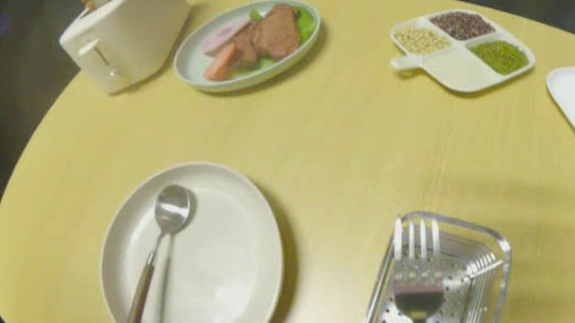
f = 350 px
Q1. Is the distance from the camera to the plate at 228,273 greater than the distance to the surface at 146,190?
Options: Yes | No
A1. No

